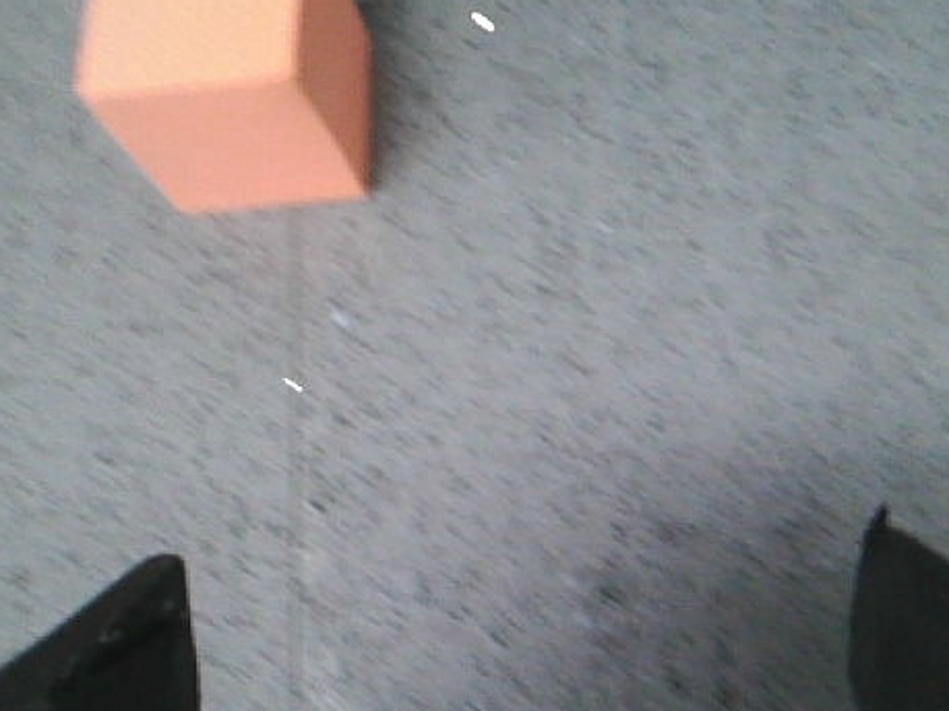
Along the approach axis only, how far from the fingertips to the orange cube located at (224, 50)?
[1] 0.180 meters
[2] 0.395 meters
[1] 0.180 meters
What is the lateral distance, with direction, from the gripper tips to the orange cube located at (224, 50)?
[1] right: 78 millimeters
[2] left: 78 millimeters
[2] left: 78 millimeters
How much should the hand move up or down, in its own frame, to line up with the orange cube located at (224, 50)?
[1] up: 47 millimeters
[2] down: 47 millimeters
[1] up: 47 millimeters
